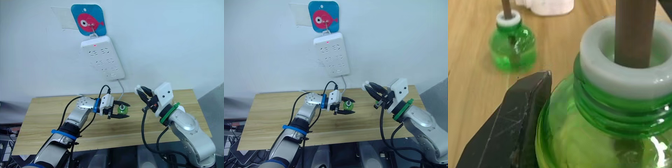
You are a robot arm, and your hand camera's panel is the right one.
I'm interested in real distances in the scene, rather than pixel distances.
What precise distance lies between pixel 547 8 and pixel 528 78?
0.932ft

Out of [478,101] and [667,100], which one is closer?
[667,100]

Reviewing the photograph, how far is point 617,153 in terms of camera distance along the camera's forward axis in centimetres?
6.5

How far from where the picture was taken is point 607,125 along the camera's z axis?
6.5 cm

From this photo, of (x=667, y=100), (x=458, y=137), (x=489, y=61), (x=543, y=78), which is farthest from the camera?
(x=489, y=61)

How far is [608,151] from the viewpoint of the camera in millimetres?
66

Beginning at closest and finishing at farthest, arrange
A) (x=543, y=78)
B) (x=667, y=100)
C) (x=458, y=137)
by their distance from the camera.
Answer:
(x=667, y=100)
(x=543, y=78)
(x=458, y=137)

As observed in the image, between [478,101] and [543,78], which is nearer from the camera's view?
[543,78]

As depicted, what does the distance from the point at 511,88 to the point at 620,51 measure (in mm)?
31

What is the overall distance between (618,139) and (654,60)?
20mm

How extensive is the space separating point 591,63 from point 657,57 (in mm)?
17

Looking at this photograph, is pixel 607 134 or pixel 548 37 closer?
pixel 607 134

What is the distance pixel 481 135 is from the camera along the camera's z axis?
0.068 meters

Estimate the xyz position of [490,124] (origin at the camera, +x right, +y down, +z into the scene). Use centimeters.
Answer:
(-1.5, 0.9, 7.0)

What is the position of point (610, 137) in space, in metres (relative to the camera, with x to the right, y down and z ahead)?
(0.011, 0.011, 0.065)

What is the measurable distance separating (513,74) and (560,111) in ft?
0.718

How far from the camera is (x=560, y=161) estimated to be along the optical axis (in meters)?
0.069

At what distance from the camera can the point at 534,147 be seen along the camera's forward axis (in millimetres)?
73

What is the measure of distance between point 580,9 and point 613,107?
31.8 cm

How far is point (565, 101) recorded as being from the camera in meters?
0.073

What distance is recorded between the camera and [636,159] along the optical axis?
6.5cm

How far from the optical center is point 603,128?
0.065 meters

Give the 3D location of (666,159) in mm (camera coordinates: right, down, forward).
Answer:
(23, 16, 65)
